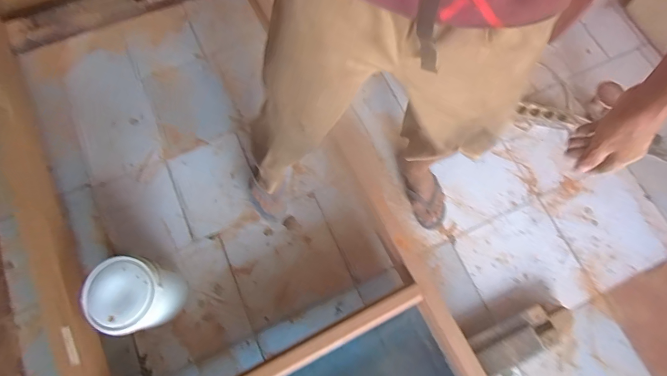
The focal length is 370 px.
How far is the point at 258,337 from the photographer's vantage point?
1.05m

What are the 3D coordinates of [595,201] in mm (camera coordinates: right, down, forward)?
(821, 43, 1156)

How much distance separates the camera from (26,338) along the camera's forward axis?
103.2 centimetres

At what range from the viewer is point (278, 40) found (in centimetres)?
48.3

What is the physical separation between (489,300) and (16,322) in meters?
1.33

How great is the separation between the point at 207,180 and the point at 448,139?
2.632 feet

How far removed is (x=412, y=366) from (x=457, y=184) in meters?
0.57

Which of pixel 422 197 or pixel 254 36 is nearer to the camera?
pixel 422 197

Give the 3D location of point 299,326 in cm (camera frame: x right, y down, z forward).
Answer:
(-9.8, 39.5, 105.6)

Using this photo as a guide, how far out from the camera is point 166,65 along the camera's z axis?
1303 millimetres

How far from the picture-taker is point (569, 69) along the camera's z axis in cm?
130.7

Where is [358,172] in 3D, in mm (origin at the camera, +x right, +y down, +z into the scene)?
(82, -53, 1214)

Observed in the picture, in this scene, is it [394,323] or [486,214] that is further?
[486,214]

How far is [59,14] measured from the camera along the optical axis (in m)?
1.34

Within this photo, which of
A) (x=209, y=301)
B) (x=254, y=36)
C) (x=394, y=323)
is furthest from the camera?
(x=254, y=36)

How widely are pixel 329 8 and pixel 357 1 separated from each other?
0.113 ft

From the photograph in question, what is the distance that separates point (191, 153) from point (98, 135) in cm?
31.0

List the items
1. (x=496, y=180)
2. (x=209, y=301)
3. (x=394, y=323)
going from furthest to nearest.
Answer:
(x=496, y=180)
(x=209, y=301)
(x=394, y=323)

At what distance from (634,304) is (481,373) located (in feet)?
1.83

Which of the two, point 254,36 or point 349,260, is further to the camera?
point 254,36

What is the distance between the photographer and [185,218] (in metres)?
1.14

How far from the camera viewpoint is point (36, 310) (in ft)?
3.46

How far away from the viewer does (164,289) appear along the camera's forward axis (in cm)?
91.6
